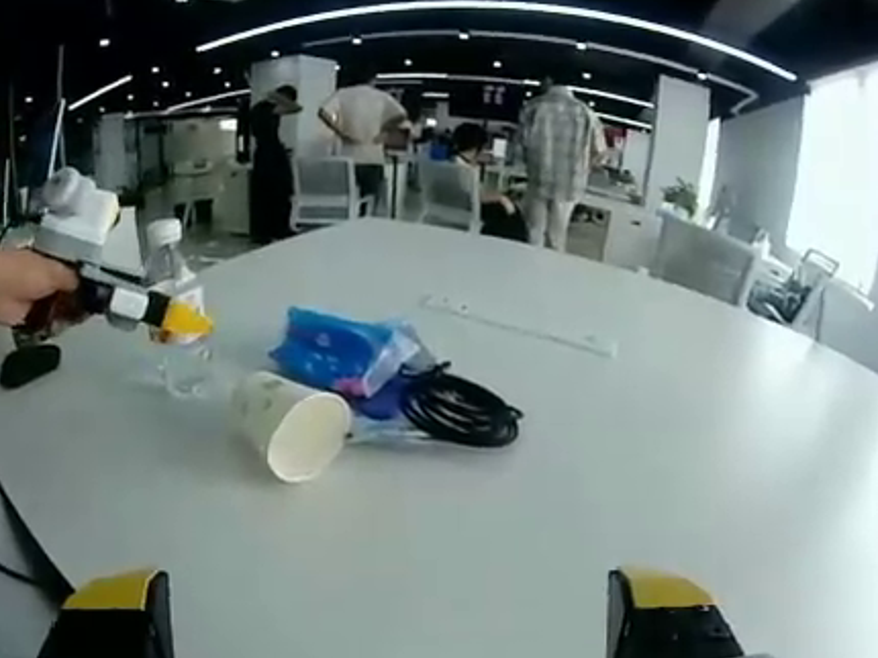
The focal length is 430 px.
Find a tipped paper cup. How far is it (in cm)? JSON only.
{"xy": [288, 424], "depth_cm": 30.3}
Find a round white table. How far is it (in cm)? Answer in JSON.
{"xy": [709, 481], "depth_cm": 32.7}
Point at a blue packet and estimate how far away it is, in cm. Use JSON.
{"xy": [339, 350], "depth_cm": 43.5}
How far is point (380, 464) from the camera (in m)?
0.35
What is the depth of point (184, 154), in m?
4.79
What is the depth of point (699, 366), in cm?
52.8
